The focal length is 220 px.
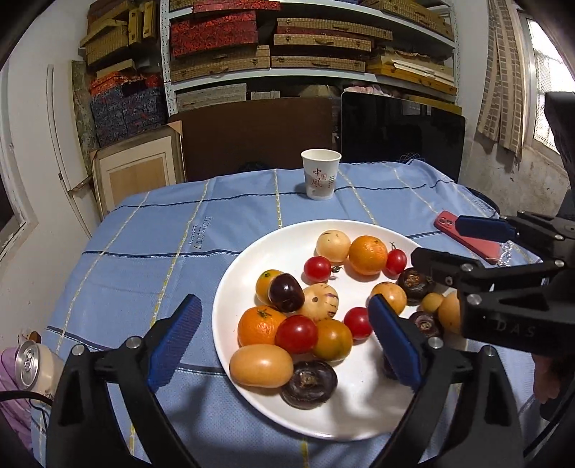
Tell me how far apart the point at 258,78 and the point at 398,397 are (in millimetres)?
1328

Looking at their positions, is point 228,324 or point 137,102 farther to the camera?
point 137,102

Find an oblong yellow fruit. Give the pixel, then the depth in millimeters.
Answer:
[261, 365], 124 millimeters

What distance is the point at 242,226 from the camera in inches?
13.72

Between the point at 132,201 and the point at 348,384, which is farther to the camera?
the point at 132,201

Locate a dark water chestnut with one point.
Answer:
[309, 383]

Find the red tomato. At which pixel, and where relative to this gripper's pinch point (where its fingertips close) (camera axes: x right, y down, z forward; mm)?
(296, 333), offset (9, 32, 14)

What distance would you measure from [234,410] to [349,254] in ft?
0.652

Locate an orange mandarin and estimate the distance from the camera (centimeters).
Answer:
(259, 325), 16.2 centimeters

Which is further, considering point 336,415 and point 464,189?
point 464,189

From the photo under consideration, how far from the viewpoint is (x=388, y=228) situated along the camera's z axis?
0.330 meters

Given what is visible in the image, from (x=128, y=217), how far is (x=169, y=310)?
0.918 ft

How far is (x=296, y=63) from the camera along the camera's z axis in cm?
89.0

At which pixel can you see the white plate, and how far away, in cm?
(359, 414), 12.5 cm

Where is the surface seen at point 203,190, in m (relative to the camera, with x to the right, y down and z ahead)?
(-0.178, -0.104, 0.457)

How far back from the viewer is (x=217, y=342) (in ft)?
0.516

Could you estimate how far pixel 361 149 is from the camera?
110.3 centimetres

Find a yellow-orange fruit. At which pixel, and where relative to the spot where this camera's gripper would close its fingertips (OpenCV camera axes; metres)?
(332, 340), offset (0.037, 0.044, 0.025)

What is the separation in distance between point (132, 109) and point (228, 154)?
70.7cm

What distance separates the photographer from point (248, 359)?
0.411ft

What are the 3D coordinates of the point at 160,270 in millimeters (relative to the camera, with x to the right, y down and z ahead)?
(-172, 46, 270)

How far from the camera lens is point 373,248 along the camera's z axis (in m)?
0.229

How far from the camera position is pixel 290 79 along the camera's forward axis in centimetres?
100.6
